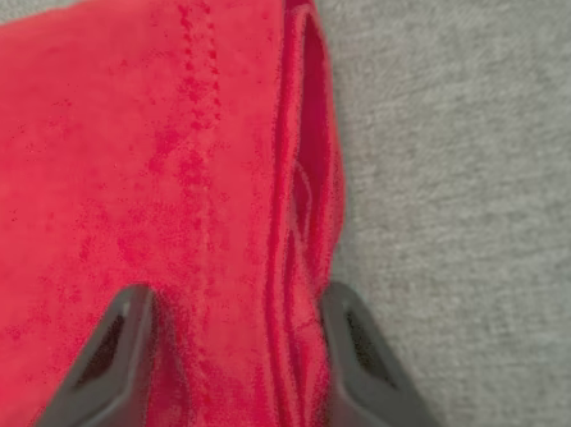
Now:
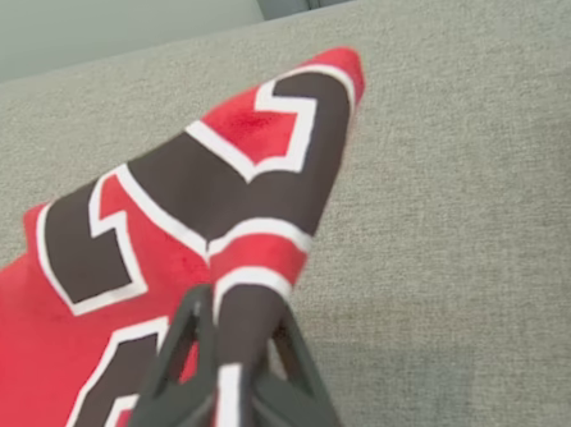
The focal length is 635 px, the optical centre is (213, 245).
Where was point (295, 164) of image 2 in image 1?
moved
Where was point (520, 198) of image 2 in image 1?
out of view
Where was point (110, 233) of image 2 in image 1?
moved
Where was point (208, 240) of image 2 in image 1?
moved
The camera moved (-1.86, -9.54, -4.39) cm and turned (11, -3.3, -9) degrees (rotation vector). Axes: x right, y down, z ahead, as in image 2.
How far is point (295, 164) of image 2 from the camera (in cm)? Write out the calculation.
In image 1: it moved, so can't triangulate
Depth by eye ≈ 9.8 cm
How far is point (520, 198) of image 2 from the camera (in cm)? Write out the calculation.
In image 1: out of view, so can't triangulate
Depth by eye ≈ 21.2 cm
